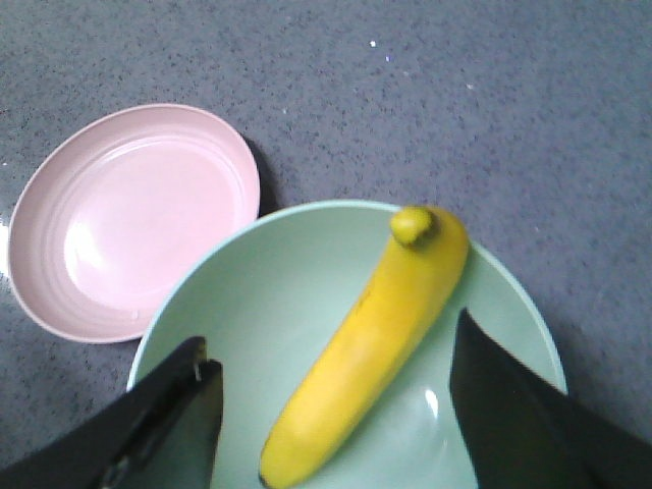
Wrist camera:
Q1. Can you tell me the distance from the gripper's fingers to the bowl at pixel x=155, y=182?
A1. 12.8 inches

